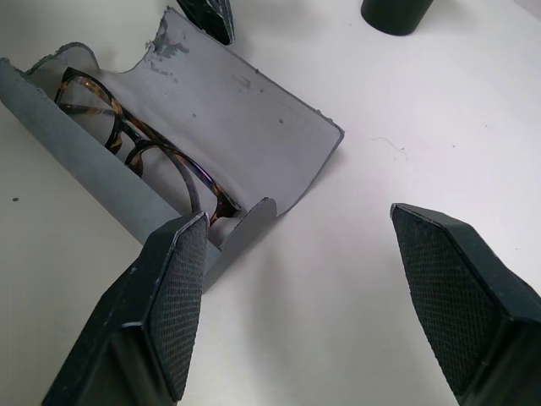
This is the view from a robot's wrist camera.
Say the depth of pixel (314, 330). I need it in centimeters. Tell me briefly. Somewhere near 15.7 centimeters.
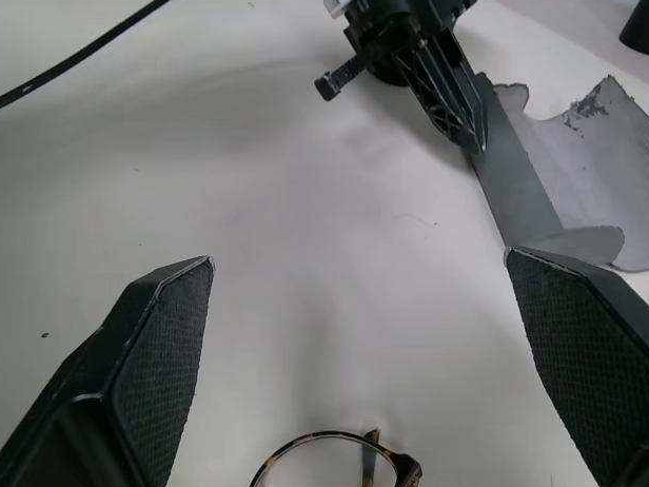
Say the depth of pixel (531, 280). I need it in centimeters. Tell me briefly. Somewhere near 9.1 centimeters.
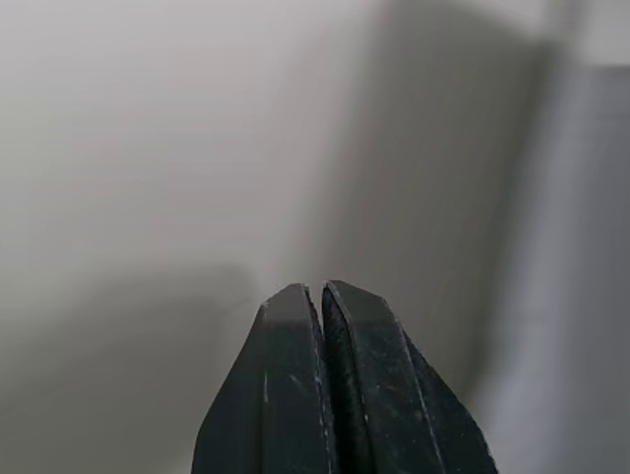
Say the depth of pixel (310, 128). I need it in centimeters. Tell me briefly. Somewhere near 13.9 centimeters.
